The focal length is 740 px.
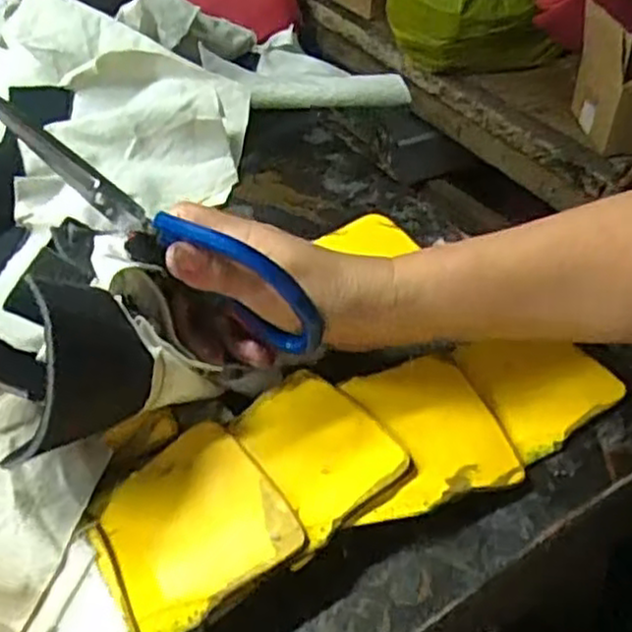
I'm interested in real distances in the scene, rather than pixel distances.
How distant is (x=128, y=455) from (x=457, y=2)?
0.93 m

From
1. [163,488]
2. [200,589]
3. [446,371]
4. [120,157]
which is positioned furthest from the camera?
[120,157]

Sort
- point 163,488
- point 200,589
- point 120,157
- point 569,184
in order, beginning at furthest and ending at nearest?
point 569,184 → point 120,157 → point 163,488 → point 200,589

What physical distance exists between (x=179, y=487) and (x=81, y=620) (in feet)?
0.22

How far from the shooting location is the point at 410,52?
3.800 feet

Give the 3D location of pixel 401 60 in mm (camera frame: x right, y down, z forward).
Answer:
(142, -429, 1211)

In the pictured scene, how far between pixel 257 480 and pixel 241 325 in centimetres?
7.9

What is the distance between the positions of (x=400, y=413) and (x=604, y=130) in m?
0.76

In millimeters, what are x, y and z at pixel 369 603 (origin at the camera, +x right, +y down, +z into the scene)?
(22, 124, 335)

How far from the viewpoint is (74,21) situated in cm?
57.4

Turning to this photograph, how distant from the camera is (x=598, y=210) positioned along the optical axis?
363mm

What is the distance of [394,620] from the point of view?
0.33 meters

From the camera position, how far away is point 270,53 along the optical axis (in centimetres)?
66.3

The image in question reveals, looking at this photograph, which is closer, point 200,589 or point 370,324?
point 200,589

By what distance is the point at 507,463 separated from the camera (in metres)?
0.36

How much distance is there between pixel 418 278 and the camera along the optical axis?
357 mm

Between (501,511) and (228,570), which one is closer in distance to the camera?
(228,570)

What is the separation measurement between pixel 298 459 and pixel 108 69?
1.193 feet

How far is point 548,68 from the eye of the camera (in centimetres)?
110.7

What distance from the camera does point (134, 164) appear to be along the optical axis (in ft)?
1.75

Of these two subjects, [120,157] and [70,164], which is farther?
[120,157]

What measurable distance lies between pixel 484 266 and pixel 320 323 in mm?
82

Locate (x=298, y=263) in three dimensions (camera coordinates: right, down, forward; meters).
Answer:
(-0.009, -0.025, 0.349)
